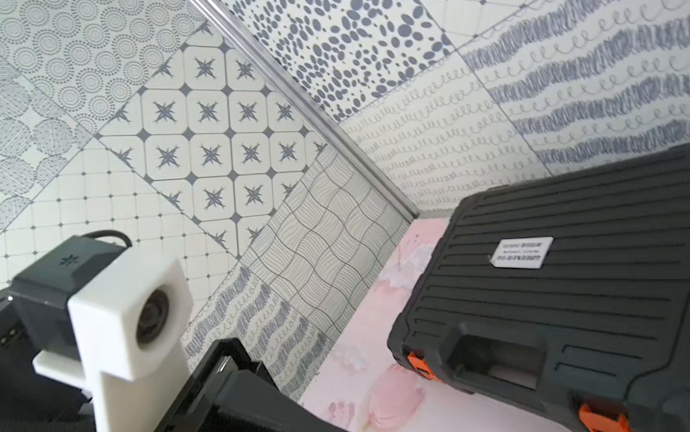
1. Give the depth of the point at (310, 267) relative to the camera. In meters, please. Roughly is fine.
0.87
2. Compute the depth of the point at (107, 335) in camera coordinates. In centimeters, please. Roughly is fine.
11
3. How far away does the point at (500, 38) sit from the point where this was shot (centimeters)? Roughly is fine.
48
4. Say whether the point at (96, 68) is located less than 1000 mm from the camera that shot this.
Yes
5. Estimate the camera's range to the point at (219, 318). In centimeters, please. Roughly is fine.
78
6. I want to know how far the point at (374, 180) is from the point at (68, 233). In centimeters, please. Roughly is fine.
63
